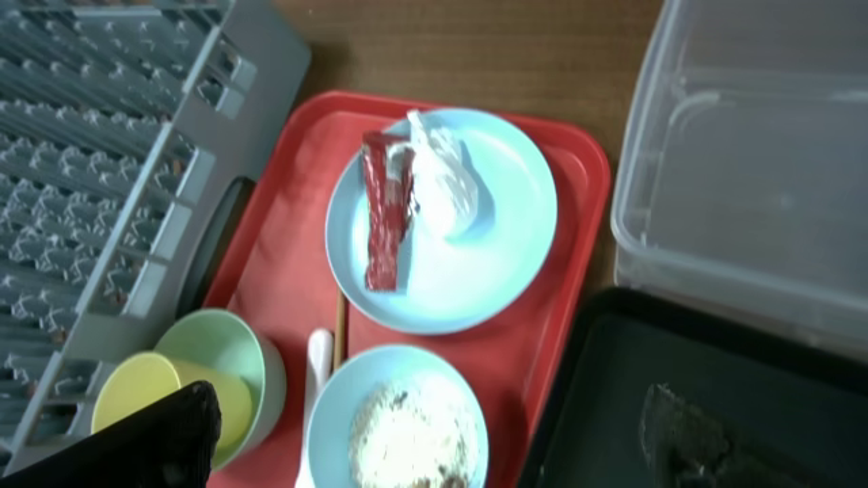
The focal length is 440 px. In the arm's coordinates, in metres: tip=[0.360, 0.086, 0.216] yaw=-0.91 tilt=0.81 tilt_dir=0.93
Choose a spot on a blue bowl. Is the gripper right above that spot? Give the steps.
Blue bowl: pixel (400, 420)
Going straight down, the gripper lands at: (520, 403)
Error right in the image ≈ -0.082 m
Error up in the image ≈ -0.012 m
Image right, in the arm's axes = (cos(yaw), sin(yaw)) = (cos(-0.91), sin(-0.91)) = (0.614, -0.790)
Image up, in the arm's axes = (-sin(yaw), cos(yaw)) = (0.790, 0.614)
Move = error right * image right + error up * image up = -0.082 * (0.614, -0.790) + (-0.012) * (0.790, 0.614) = (-0.060, 0.057) m
Goal = tip + move = (0.360, 0.086) + (-0.060, 0.057) = (0.300, 0.143) m
Length of the move = sqrt((-0.060)^2 + 0.057^2) = 0.083 m
Lined up (within 0.02 m)? 0.083 >= 0.02, so no
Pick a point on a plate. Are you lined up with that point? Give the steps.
Plate: pixel (502, 258)
Going straight down, the gripper lands at: (520, 403)
Error right in the image ≈ -0.006 m
Error up in the image ≈ 0.101 m
Image right, in the arm's axes = (cos(yaw), sin(yaw)) = (cos(-0.91), sin(-0.91)) = (0.614, -0.790)
Image up, in the arm's axes = (-sin(yaw), cos(yaw)) = (0.790, 0.614)
Move = error right * image right + error up * image up = -0.006 * (0.614, -0.790) + 0.101 * (0.790, 0.614) = (0.076, 0.067) m
Goal = tip + move = (0.360, 0.086) + (0.076, 0.067) = (0.436, 0.153) m
Length of the move = sqrt(0.076^2 + 0.067^2) = 0.101 m
Lined up (within 0.02 m)? 0.101 >= 0.02, so no
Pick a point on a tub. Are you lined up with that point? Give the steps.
Tub: pixel (760, 176)
Going straight down, the gripper lands at: (520, 403)
Error right in the image ≈ 0.172 m
Error up in the image ≈ 0.146 m
Image right, in the arm's axes = (cos(yaw), sin(yaw)) = (cos(-0.91), sin(-0.91)) = (0.614, -0.790)
Image up, in the arm's axes = (-sin(yaw), cos(yaw)) = (0.790, 0.614)
Move = error right * image right + error up * image up = 0.172 * (0.614, -0.790) + 0.146 * (0.790, 0.614) = (0.221, -0.046) m
Goal = tip + move = (0.360, 0.086) + (0.221, -0.046) = (0.581, 0.040) m
Length of the move = sqrt(0.221^2 + (-0.046)^2) = 0.226 m
Lined up (within 0.02 m)? 0.226 >= 0.02, so no
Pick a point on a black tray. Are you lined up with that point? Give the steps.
Black tray: pixel (705, 393)
Going straight down, the gripper lands at: (520, 403)
Error right in the image ≈ 0.115 m
Error up in the image ≈ 0.006 m
Image right, in the arm's axes = (cos(yaw), sin(yaw)) = (cos(-0.91), sin(-0.91)) = (0.614, -0.790)
Image up, in the arm's axes = (-sin(yaw), cos(yaw)) = (0.790, 0.614)
Move = error right * image right + error up * image up = 0.115 * (0.614, -0.790) + 0.006 * (0.790, 0.614) = (0.075, -0.087) m
Goal = tip + move = (0.360, 0.086) + (0.075, -0.087) = (0.435, -0.001) m
Length of the move = sqrt(0.075^2 + (-0.087)^2) = 0.115 m
Lined up (within 0.02 m)? 0.115 >= 0.02, so no
